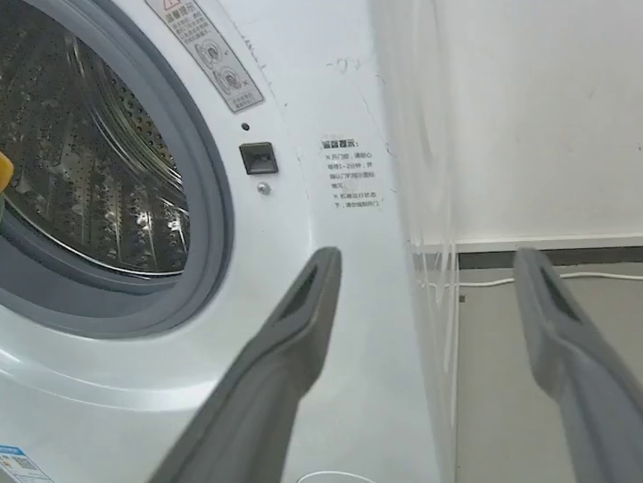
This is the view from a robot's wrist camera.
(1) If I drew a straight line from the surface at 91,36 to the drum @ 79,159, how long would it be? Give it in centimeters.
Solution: 32.1
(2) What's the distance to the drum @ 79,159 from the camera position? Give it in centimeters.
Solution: 58.2
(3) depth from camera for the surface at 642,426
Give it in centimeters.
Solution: 5.6
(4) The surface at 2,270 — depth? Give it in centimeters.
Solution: 49.2
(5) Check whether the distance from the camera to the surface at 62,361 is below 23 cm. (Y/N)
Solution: N
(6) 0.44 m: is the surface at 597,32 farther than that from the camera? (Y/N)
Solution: Y
